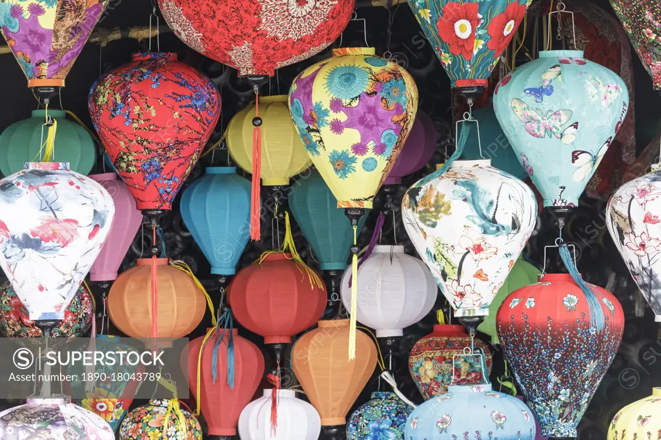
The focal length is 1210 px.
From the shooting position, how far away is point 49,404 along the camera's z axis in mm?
2643

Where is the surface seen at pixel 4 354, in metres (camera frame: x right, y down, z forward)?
(-0.80, 0.33, 2.97)

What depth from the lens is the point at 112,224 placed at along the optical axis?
295 cm

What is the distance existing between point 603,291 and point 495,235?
31cm

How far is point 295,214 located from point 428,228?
1.76 ft

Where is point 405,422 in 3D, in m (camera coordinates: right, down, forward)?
(0.18, 0.49, 2.92)

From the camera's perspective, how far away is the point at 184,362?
300 centimetres

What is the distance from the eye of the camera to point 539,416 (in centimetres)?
268

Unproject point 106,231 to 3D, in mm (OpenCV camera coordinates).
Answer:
(-493, 25, 2658)

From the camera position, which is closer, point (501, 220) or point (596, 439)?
point (501, 220)

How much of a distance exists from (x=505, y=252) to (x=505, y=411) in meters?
0.34

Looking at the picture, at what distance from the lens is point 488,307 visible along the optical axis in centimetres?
270

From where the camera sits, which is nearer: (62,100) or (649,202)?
(649,202)

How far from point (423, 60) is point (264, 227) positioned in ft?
1.99

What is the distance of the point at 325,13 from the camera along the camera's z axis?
2727mm

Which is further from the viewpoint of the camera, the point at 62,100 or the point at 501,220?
the point at 62,100

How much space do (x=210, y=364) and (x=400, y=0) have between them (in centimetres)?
104

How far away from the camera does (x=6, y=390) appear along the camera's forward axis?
9.87 feet

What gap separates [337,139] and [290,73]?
23.3 inches

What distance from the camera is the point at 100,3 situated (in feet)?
8.89

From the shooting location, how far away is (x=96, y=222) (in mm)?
2617
